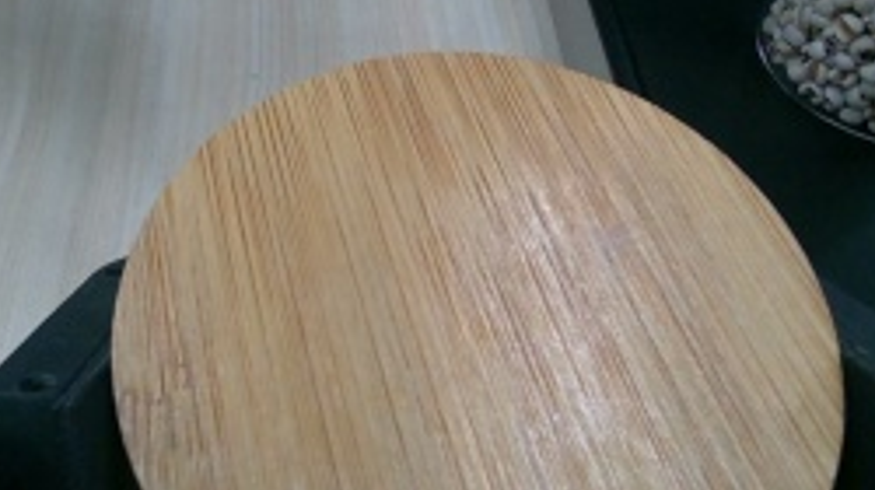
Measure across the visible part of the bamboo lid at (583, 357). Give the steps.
Real size ≈ 7.2 cm
Endpoints: (113, 357), (838, 357)
Size in the image = 838 - 113 = 725 px
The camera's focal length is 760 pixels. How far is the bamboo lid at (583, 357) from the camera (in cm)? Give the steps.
Distance = focal length · real size / size in the image = 760 · 7.2 / 725 = 7.5 cm
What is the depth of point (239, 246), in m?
0.082
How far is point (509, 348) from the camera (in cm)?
7.5
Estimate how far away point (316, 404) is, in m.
0.071
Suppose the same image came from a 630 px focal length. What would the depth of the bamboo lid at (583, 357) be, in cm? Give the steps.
Distance = focal length · real size / size in the image = 630 · 7.2 / 725 = 6.3 cm
